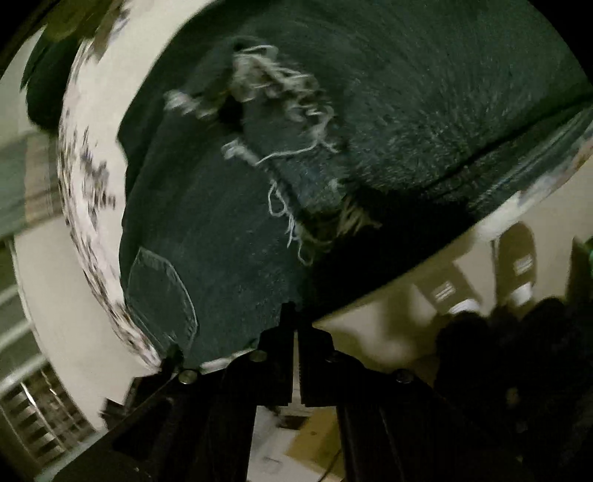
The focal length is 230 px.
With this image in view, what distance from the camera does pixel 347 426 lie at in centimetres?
5.2

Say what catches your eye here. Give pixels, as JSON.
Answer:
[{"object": "jeans", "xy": [230, 230]}]
